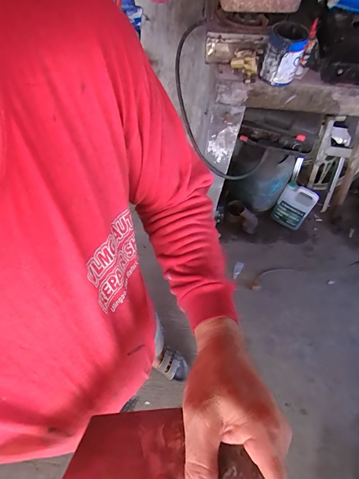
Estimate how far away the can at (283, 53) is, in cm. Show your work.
Edge pixels: (294, 22), (271, 85)
Real size ≈ 19.3 cm
Size in the image = √((294 - 271)² + (85 - 22)²) = 67 px
Focal length ≈ 290 px
Depth = focal length · real size / size in the image = 290 · 19.3 / 67 = 83.5 cm
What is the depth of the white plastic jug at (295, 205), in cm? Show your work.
Edge pixels: (305, 187), (283, 226)
Real size ≈ 24.6 cm
Size in the image = √((305 - 283)² + (226 - 187)²) = 45 px
Depth = focal length · real size / size in the image = 290 · 24.6 / 45 = 158.5 cm
